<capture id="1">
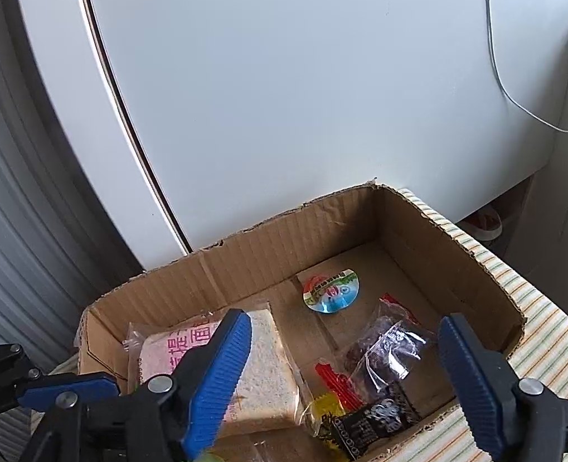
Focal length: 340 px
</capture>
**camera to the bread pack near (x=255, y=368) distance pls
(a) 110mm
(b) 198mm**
(b) 198mm

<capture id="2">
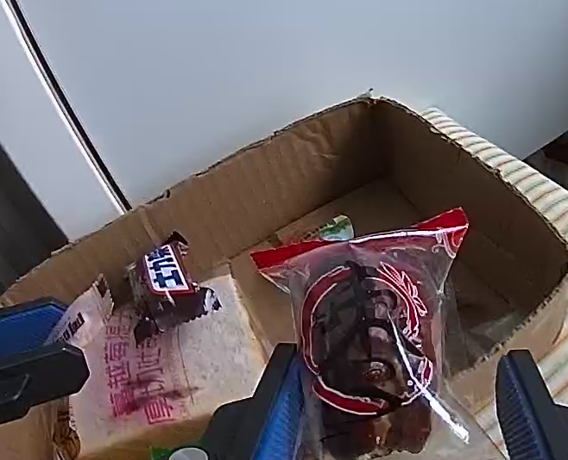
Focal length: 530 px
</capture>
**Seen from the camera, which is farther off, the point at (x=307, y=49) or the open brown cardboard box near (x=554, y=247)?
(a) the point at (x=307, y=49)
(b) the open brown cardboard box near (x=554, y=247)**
(a) the point at (x=307, y=49)

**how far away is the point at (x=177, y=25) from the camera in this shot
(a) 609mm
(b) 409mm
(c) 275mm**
(c) 275mm

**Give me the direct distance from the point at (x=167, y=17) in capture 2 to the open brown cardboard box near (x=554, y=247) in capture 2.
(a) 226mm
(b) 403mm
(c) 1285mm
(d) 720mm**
(a) 226mm

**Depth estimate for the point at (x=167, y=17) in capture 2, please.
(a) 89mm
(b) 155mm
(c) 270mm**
(c) 270mm

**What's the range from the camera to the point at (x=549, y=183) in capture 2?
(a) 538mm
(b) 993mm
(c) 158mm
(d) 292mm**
(d) 292mm

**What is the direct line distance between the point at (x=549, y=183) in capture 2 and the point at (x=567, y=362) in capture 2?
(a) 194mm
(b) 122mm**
(b) 122mm

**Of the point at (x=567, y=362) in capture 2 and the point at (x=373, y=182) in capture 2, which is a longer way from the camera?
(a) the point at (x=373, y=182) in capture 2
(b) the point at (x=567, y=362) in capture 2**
(a) the point at (x=373, y=182) in capture 2

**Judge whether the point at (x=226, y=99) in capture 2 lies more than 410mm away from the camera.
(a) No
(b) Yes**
(a) No

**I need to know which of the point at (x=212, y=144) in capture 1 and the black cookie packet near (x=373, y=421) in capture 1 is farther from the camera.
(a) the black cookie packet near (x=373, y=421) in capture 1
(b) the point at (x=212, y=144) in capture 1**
(b) the point at (x=212, y=144) in capture 1

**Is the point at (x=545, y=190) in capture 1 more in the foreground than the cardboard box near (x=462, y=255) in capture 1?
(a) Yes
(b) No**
(b) No

